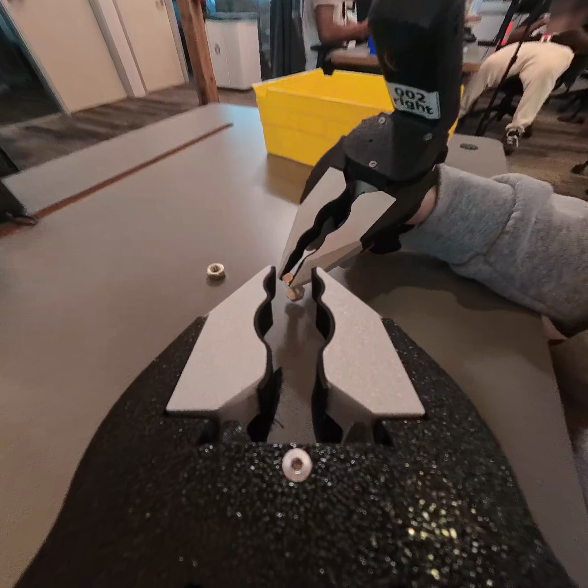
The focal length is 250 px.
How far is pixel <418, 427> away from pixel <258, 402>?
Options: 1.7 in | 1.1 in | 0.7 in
1.7 in

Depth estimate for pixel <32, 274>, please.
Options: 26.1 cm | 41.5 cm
26.1 cm

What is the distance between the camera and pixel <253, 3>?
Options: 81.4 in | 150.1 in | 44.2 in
150.1 in

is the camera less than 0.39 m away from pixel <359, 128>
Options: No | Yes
Yes

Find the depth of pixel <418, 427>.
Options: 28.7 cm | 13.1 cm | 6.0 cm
6.0 cm

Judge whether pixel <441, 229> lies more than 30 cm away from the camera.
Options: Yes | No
No

